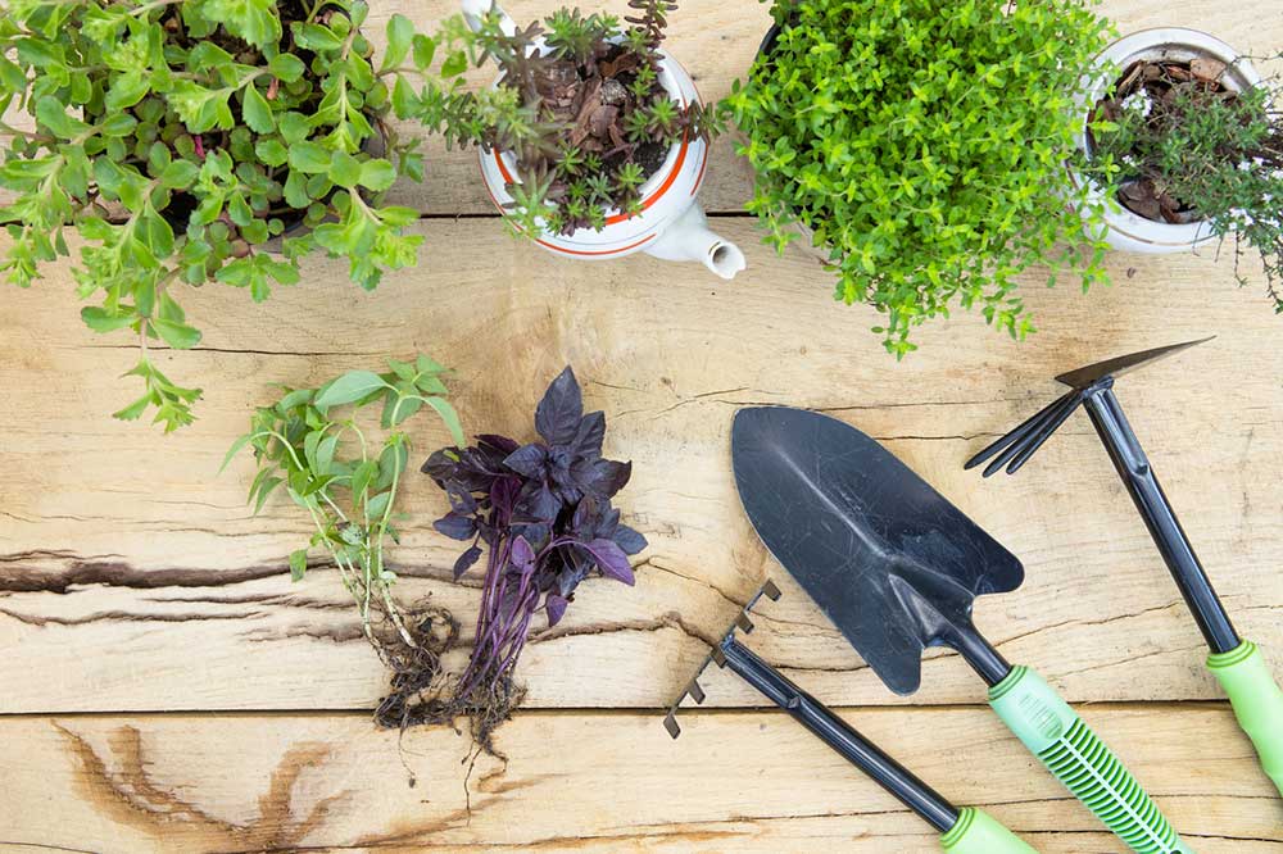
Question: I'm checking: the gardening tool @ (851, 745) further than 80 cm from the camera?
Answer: No.

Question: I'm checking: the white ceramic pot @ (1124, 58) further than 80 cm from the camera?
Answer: No.

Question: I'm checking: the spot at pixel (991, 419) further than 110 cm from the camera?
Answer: No.

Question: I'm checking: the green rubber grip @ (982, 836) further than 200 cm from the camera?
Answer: No.

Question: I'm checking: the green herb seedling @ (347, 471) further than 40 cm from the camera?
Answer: Yes.

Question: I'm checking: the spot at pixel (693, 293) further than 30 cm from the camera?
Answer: Yes.

